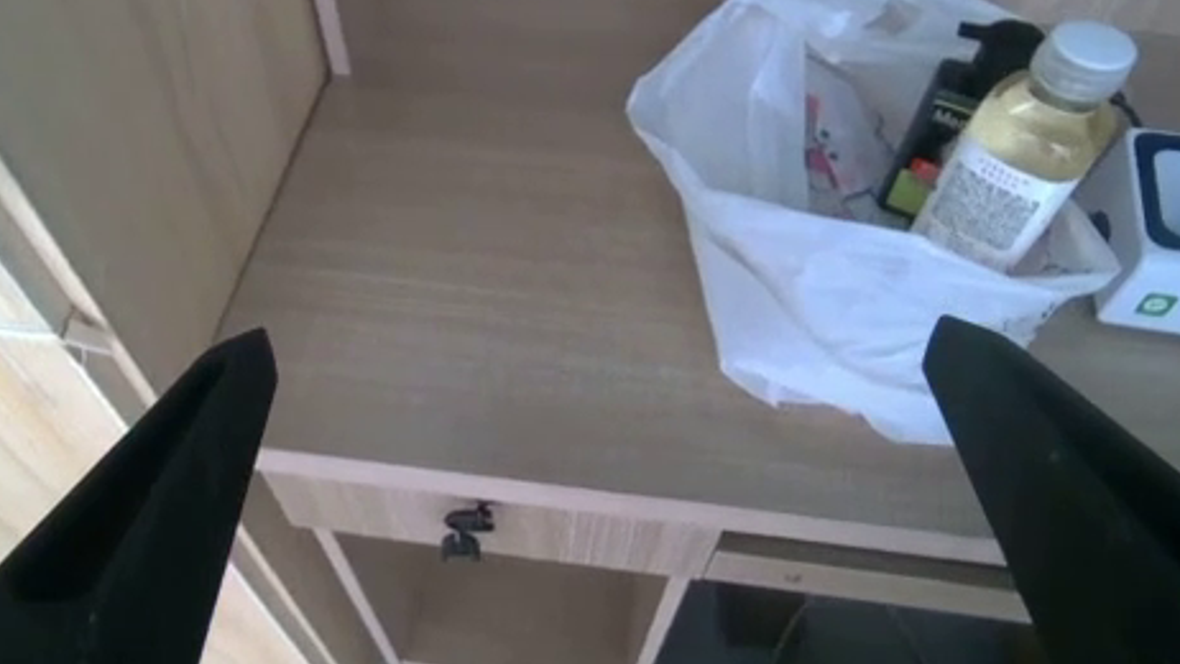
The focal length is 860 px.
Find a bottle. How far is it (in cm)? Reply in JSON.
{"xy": [1043, 126], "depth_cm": 40.3}
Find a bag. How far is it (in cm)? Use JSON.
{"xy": [770, 113], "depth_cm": 57.1}
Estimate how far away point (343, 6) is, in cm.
60.6
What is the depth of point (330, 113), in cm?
61.7
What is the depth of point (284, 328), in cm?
51.0
